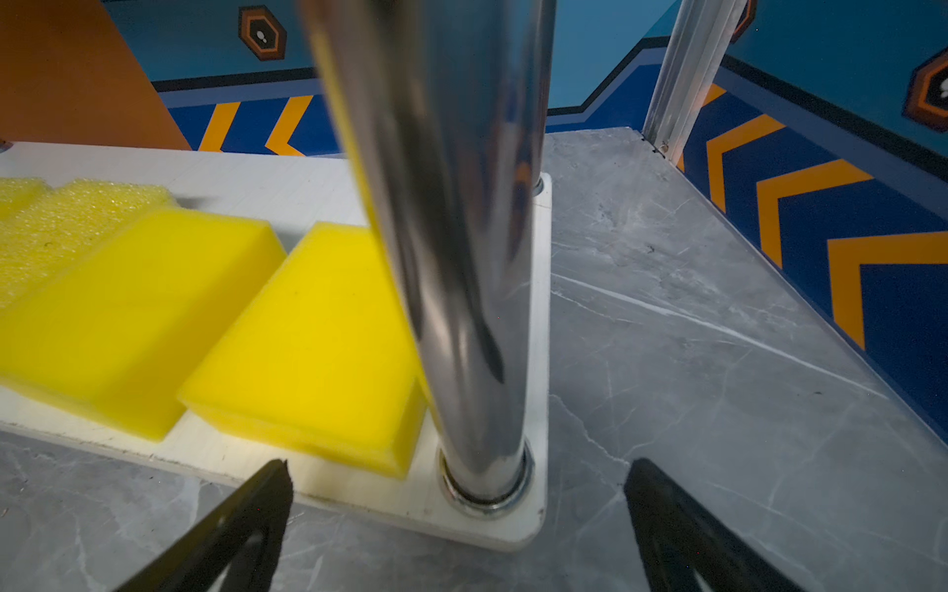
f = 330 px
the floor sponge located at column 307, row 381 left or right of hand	Left.
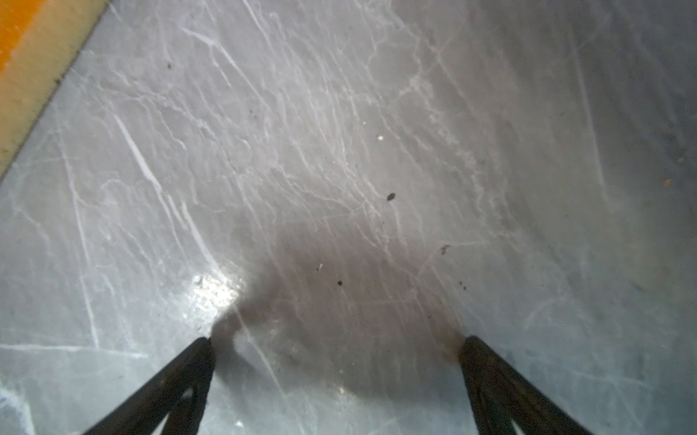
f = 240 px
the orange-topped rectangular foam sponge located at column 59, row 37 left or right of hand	Left.
